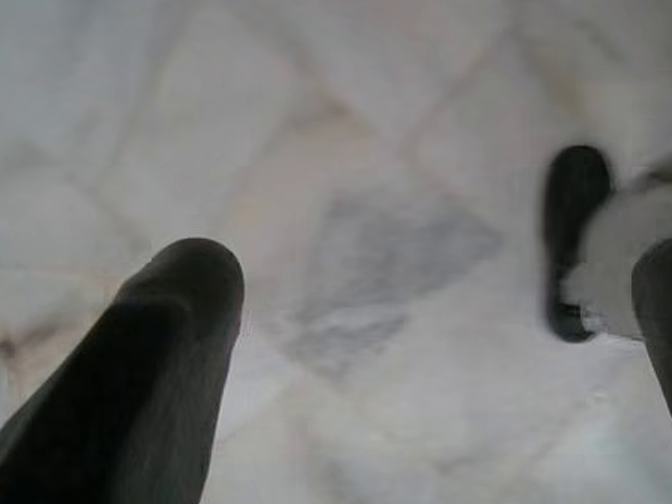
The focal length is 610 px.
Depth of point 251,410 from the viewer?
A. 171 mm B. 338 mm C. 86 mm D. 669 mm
D

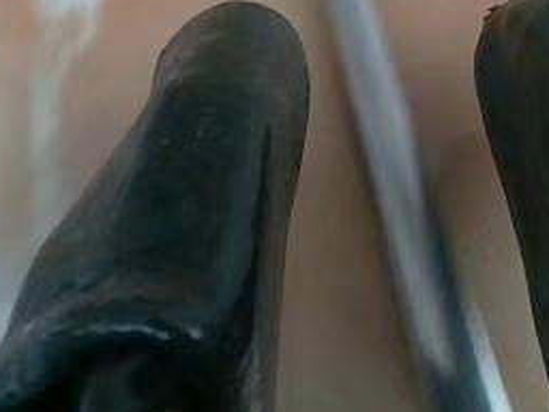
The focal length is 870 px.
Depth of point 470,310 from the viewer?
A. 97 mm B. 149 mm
A

